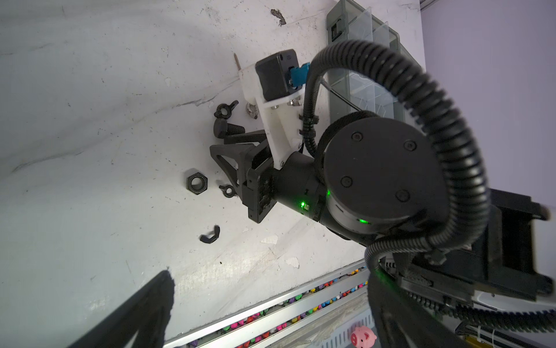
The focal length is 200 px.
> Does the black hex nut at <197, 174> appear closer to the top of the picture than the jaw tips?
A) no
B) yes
B) yes
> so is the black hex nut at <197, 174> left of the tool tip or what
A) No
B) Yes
B) Yes
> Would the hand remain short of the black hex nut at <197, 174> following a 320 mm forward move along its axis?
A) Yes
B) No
B) No
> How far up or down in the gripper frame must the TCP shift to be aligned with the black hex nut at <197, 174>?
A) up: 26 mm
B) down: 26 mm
B) down: 26 mm
